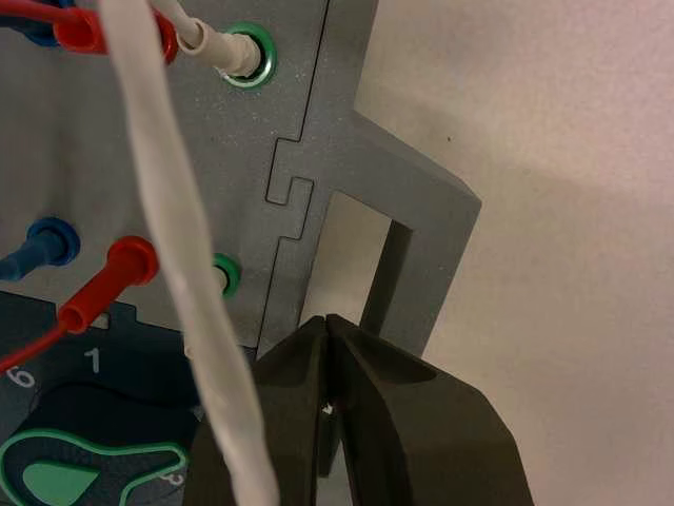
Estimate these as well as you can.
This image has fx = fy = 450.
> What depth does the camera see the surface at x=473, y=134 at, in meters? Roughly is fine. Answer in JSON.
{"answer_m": 0.19}
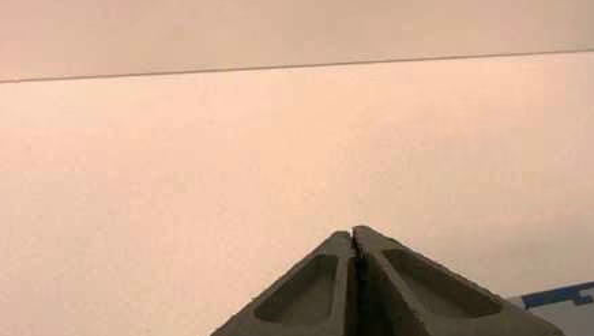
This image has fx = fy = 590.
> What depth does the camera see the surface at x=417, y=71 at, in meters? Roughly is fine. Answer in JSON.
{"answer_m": 0.70}
